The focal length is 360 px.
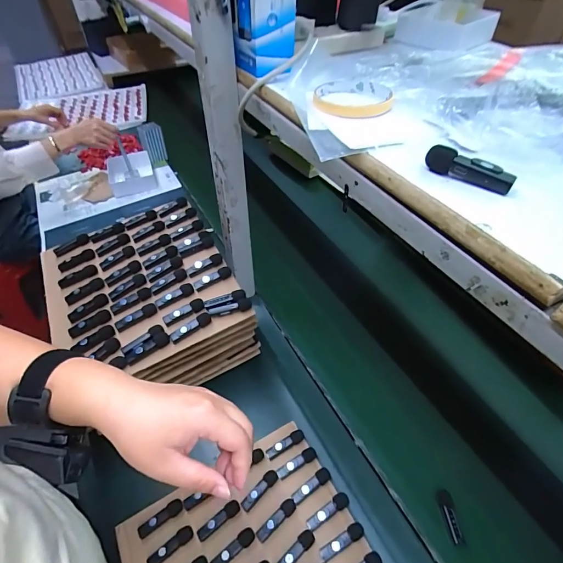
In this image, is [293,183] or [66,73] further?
[66,73]

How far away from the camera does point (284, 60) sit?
0.426m

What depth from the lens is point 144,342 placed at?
52.6 centimetres

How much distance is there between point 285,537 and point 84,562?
255 mm

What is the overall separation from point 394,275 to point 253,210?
402 millimetres

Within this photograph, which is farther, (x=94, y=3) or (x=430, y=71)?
(x=94, y=3)

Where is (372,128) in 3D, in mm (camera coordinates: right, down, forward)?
(90, -152, 356)

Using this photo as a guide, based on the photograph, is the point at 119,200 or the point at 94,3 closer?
the point at 119,200

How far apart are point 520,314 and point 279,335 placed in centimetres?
51.9

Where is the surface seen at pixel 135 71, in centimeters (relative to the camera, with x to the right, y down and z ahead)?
(-69.4, -100.0, 170.7)

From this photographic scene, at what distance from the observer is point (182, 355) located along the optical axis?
544 mm

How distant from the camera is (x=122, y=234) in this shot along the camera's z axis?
688mm

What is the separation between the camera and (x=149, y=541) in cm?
49.7

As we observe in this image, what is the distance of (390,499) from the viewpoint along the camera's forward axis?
0.528 metres

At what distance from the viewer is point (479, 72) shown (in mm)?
418

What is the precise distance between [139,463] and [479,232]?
0.294 metres

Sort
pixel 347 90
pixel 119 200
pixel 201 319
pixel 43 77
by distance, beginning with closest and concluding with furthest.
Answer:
1. pixel 347 90
2. pixel 201 319
3. pixel 119 200
4. pixel 43 77

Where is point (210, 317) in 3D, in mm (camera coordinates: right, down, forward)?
(-109, 55, 553)

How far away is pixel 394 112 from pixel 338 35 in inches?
8.43

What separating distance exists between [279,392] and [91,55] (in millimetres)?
2026

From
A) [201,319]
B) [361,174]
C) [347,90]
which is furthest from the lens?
[201,319]

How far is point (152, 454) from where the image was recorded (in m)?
0.270

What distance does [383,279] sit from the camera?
0.940 metres
